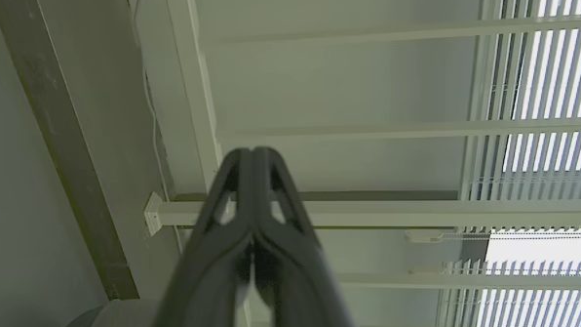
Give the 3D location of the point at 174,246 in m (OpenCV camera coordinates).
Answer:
(-0.290, 0.206, 1.177)

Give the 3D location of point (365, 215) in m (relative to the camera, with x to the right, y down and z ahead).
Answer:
(0.144, 0.100, 0.973)

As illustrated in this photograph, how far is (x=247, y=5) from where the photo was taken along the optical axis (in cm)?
94.0

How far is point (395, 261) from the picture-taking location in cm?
113.0

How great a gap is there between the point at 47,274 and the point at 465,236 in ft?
2.691

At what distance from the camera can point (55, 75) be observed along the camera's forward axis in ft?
2.189

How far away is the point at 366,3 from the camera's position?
93.4 centimetres

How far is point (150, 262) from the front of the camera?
39.70 inches

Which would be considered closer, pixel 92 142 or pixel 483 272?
pixel 92 142

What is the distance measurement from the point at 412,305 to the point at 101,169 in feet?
2.552

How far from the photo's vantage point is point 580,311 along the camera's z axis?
1127 mm

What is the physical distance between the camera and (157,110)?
3.472 ft

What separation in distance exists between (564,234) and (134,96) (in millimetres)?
922

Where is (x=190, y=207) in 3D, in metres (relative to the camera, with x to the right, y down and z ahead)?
(-0.216, 0.093, 1.012)

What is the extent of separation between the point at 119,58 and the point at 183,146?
0.297m

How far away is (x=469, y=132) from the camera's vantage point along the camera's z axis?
86.7 centimetres

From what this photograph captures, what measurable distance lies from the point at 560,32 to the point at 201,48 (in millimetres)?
602

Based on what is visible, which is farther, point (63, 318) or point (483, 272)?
point (483, 272)

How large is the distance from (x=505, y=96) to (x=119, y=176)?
717mm

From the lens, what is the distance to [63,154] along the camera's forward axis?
2.455 ft
